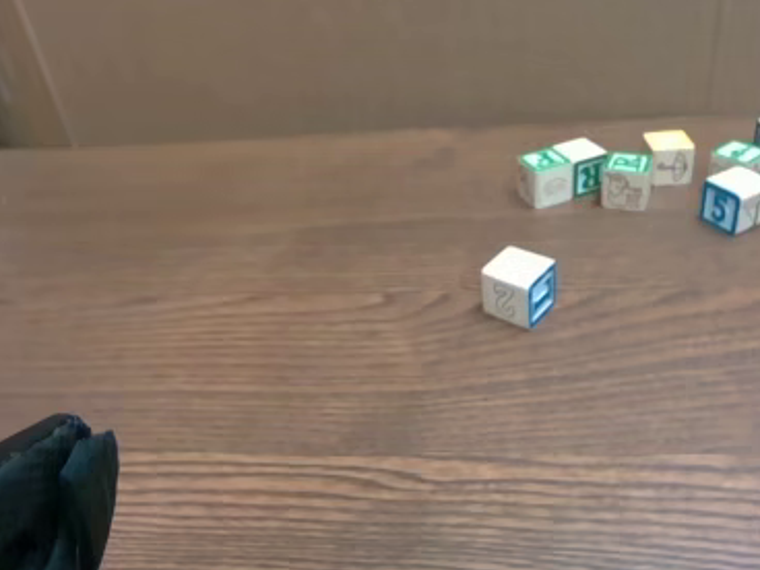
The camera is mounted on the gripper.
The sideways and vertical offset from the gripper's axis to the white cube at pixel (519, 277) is 5.1 cm to the right and 11.4 cm down.
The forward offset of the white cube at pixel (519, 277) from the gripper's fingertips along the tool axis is 23.7 cm.
